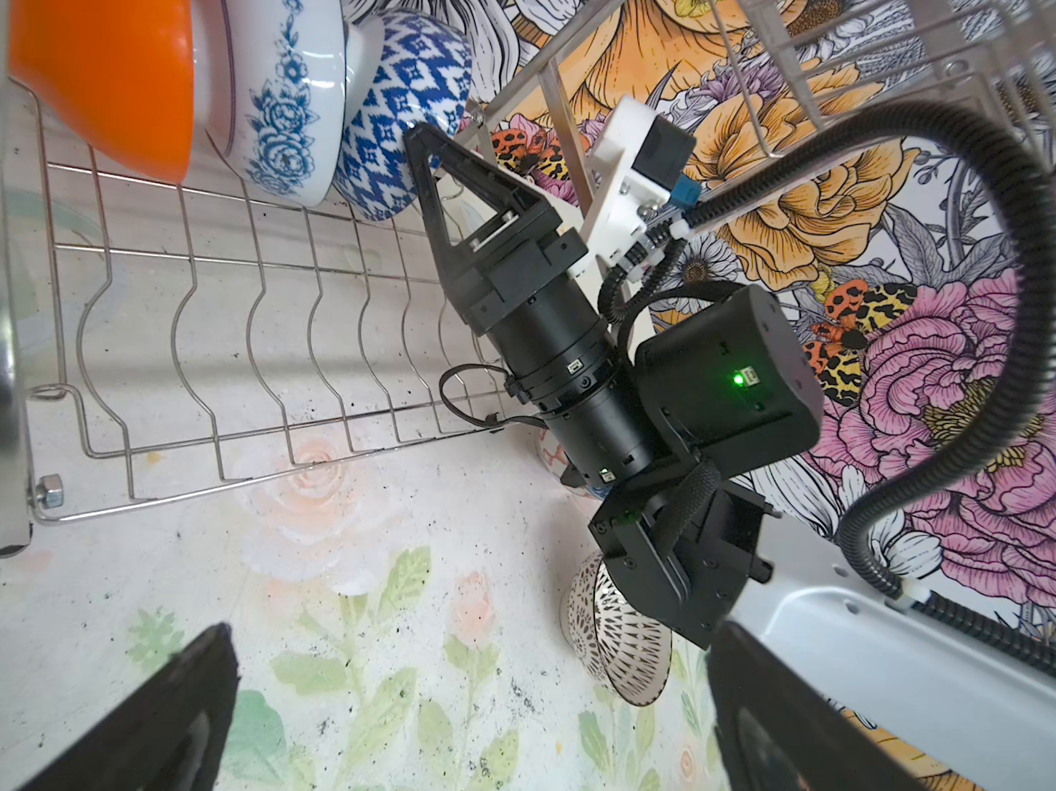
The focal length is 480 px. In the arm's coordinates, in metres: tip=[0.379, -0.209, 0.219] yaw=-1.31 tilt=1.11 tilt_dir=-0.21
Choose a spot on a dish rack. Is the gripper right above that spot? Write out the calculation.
Dish rack: at (94, 352)
Spot straight below the gripper: (178, 650)
Offset right in the picture ≈ -0.068 m
Offset up in the picture ≈ 0.124 m
Picture right, in the arm's axes = (cos(yaw), sin(yaw)) = (cos(-1.31), sin(-1.31)) = (0.258, -0.966)
Picture up, in the arm's axes = (-sin(yaw), cos(yaw)) = (0.966, 0.258)
Move = offset right × picture right + offset up × picture up = -0.068 × (0.258, -0.966) + 0.124 × (0.966, 0.258) = (0.102, 0.098) m
Target = tip + move = (0.379, -0.209) + (0.102, 0.098) = (0.481, -0.111) m
Length of the move = √(0.102² + 0.098²) = 0.141 m
Lined up (within 0.02 m)? 0.141 ≥ 0.02, so no
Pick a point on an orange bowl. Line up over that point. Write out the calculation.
Orange bowl: at (99, 21)
Spot straight below the gripper: (178, 650)
Offset right in the picture ≈ -0.100 m
Offset up in the picture ≈ 0.182 m
Picture right, in the arm's axes = (cos(yaw), sin(yaw)) = (cos(-1.31), sin(-1.31)) = (0.258, -0.966)
Picture up, in the arm's axes = (-sin(yaw), cos(yaw)) = (0.966, 0.258)
Move = offset right × picture right + offset up × picture up = -0.100 × (0.258, -0.966) + 0.182 × (0.966, 0.258) = (0.150, 0.144) m
Target = tip + move = (0.379, -0.209) + (0.150, 0.144) = (0.529, -0.065) m
Length of the move = √(0.150² + 0.144²) = 0.208 m
Lined up before moving (within 0.02 m)? 0.208 ≥ 0.02, so no
